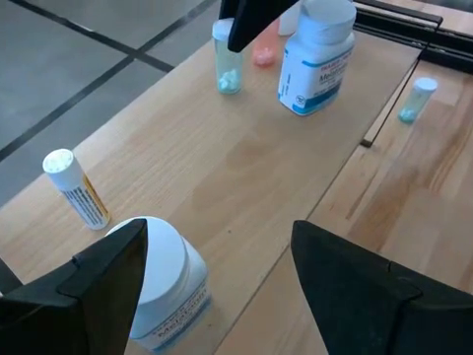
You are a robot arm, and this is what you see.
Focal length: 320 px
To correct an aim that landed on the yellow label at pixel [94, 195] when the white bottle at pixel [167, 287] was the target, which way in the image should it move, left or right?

Right.

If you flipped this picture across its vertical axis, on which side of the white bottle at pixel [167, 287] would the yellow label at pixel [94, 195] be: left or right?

Right.

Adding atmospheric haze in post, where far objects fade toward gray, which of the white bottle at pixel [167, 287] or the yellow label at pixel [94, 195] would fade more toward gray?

The yellow label.

